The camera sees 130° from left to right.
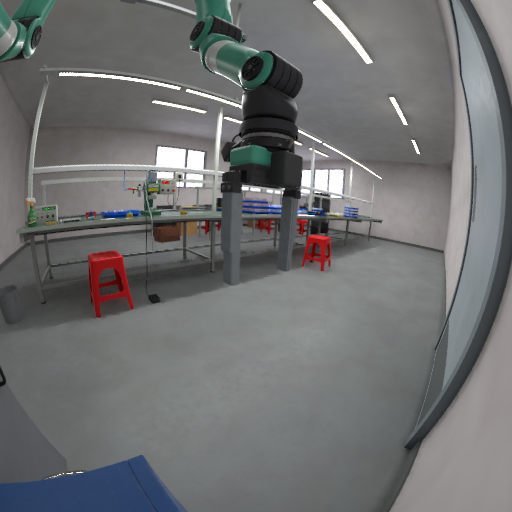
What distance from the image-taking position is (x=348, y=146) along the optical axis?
5.921 meters

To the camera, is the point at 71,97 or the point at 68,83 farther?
the point at 71,97

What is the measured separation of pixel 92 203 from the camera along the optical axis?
455.8cm

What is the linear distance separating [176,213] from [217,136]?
1.061 meters

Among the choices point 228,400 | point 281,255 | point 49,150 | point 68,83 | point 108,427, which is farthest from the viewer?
point 49,150

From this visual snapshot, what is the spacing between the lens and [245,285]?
7.995ft

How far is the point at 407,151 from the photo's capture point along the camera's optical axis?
5.014 metres

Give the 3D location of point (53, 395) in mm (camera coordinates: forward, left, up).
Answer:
(644, 1017, -701)

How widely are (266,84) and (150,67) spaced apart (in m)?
3.511

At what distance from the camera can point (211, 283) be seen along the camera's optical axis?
7.965 feet

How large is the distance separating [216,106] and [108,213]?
11.601 ft

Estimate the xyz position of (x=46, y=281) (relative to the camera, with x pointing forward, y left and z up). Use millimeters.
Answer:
(1894, 2553, -311)

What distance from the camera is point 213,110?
4064mm

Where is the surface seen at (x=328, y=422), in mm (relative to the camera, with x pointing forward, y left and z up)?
(781, -324, -745)

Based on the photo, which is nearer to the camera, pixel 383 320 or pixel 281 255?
pixel 281 255

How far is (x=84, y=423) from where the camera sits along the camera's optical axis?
1.910 ft

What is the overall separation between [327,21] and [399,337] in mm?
3007

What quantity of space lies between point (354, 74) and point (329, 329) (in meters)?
3.249

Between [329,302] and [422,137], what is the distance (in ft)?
15.630

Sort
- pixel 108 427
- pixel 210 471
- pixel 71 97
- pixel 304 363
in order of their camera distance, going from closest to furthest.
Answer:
pixel 210 471
pixel 108 427
pixel 304 363
pixel 71 97

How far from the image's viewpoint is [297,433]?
28.88 inches

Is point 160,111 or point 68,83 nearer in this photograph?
point 68,83

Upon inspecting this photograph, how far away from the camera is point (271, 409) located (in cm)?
87.3
